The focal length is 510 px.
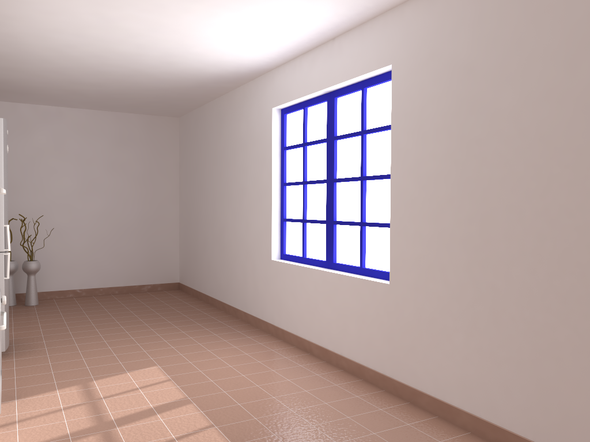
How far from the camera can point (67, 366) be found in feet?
12.6

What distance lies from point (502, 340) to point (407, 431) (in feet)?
2.34

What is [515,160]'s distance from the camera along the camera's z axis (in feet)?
8.24

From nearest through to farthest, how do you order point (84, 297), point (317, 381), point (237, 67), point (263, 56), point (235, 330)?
point (317, 381) → point (263, 56) → point (237, 67) → point (235, 330) → point (84, 297)

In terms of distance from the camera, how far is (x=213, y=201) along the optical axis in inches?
244

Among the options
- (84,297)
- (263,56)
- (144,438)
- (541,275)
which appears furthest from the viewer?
(84,297)

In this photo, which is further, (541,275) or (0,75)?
(0,75)

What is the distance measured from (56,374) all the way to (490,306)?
2985 millimetres

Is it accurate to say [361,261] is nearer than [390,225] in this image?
No

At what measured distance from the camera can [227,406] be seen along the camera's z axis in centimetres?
309

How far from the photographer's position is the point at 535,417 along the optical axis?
2430 mm

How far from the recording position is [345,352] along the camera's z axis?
3.79 meters

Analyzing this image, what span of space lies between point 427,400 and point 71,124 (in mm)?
5728

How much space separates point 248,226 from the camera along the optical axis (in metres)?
5.32

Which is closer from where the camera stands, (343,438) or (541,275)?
(541,275)

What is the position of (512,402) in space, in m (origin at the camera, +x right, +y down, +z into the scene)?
(1.08, 0.90, 2.54)

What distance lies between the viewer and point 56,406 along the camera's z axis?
3.09 m

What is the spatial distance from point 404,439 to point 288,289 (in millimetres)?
2055

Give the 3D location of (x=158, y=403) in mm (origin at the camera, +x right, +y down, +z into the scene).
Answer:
(-840, 1122, 3135)

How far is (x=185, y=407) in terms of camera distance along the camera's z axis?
3.07m

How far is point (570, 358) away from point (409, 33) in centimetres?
205

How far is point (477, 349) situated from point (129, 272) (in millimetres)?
5484

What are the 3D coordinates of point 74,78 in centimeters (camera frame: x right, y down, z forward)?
(-222, -144, 516)
